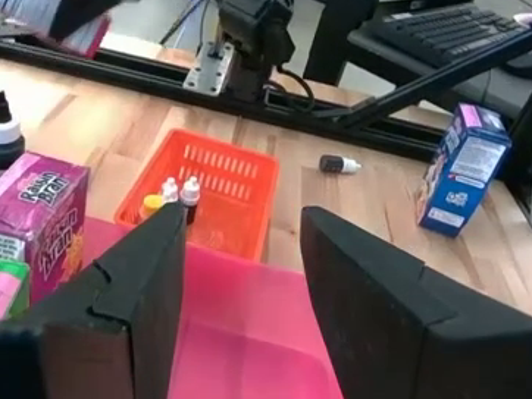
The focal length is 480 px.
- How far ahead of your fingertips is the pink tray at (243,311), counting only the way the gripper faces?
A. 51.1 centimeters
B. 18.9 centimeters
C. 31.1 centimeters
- B
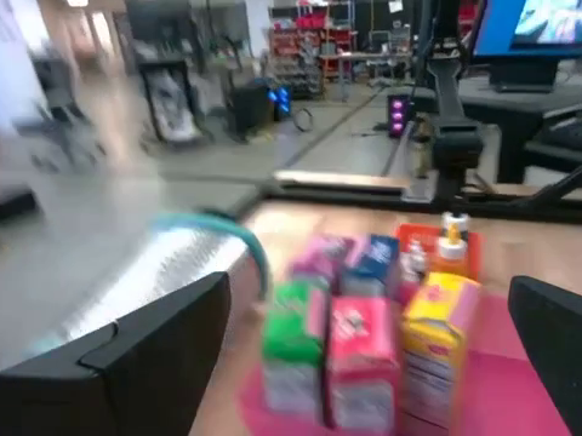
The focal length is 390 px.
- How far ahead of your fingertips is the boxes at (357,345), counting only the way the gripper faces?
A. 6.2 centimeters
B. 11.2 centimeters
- B
